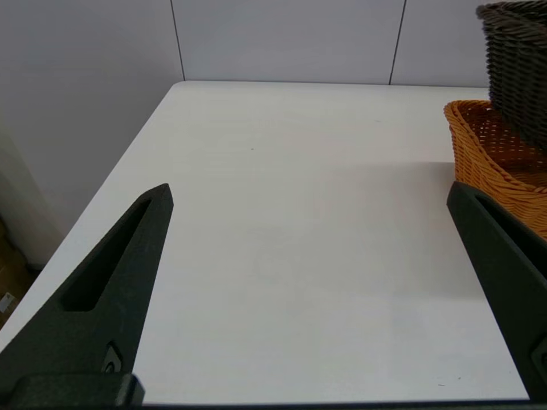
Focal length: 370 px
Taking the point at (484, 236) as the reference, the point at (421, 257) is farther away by twenty-seven centimetres.
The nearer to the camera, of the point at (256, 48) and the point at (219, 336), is the point at (219, 336).
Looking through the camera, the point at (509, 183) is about thirty-two centimetres away.
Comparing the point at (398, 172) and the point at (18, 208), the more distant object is the point at (18, 208).
